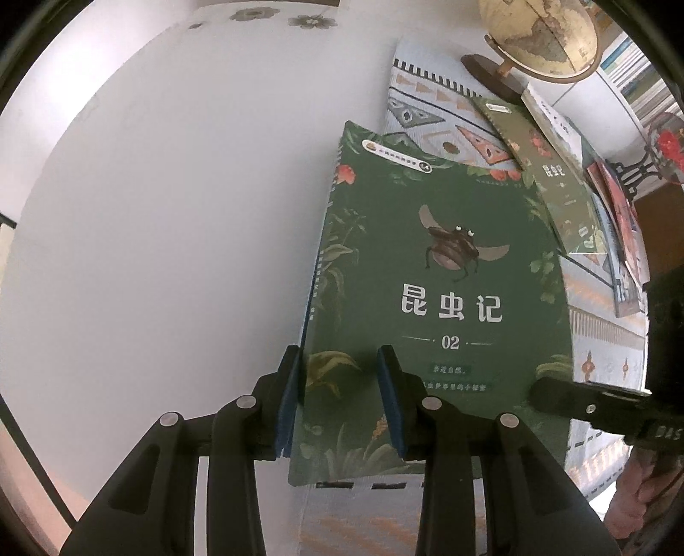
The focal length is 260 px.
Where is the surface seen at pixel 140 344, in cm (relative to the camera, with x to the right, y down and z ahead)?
(-13.7, 4.0, 13.9)

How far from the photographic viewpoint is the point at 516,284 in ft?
0.437

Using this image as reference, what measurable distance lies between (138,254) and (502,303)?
0.803 ft

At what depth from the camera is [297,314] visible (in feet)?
0.531

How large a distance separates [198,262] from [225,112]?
0.479ft

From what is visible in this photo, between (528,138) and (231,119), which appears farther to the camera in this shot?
(528,138)

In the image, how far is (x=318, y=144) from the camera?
0.191 m

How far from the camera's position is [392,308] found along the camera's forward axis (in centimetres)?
13.4

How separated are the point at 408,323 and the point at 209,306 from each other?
12.1 cm

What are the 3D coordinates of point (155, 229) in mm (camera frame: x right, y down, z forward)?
(-136, -42, 156)

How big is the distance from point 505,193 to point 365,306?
13.9 cm

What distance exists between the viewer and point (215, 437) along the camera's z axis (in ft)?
0.191

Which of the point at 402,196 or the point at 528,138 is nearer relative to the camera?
the point at 402,196

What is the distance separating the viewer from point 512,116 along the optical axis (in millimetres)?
249

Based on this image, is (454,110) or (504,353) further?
(454,110)

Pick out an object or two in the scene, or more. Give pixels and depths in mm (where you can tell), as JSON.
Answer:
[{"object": "globe", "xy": [543, 38]}, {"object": "green book", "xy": [440, 273], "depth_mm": 142}, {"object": "rug", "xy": [432, 99], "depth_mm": 230}]

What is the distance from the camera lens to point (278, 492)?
13.4 centimetres

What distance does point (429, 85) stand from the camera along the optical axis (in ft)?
0.776
